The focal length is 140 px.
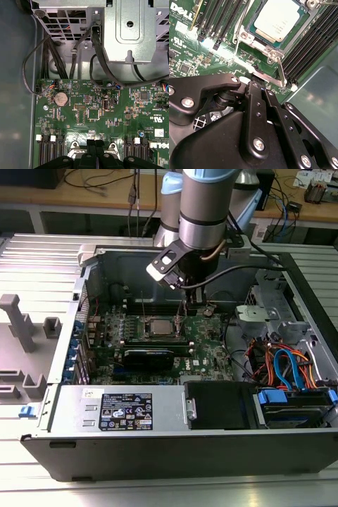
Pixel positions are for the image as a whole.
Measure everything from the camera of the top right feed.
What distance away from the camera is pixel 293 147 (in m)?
0.072

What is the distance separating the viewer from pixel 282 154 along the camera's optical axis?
7.4 centimetres

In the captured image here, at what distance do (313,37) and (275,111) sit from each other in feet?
0.432

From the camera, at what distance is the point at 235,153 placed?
2.41 inches

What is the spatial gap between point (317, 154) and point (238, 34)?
146 millimetres

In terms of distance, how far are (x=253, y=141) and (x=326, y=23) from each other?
177mm

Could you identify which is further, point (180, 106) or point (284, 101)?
point (284, 101)

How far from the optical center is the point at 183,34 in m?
0.171

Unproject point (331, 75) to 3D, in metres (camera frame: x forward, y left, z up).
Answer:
(0.183, -0.099, 0.012)

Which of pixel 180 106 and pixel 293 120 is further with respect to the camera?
pixel 293 120

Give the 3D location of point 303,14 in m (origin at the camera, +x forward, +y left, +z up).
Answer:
(0.165, -0.059, 0.082)

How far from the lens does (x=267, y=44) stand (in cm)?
18.2

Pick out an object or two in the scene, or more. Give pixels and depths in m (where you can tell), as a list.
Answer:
- thin wire lever (243, 15)
- flat metal strip (282, 72)
- cpu cover (260, 46): 0.181 m

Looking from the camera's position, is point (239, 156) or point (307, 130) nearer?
point (239, 156)

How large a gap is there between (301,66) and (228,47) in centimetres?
10.7

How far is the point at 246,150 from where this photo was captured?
0.195 feet

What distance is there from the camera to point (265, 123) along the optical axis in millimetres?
81

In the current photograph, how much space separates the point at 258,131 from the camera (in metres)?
0.071
